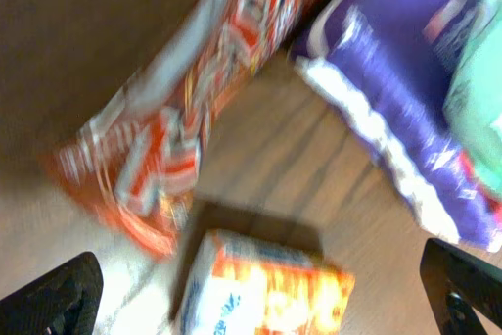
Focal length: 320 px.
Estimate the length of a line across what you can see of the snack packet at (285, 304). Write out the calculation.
Physical size: about 7.5 cm
Opposite edges: (189, 279), (341, 319)
Apparent size = sqrt((341 - 189)^2 + (319 - 279)^2) = 157 px
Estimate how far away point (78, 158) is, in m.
0.099
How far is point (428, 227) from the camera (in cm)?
16.2
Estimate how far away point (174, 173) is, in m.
0.106
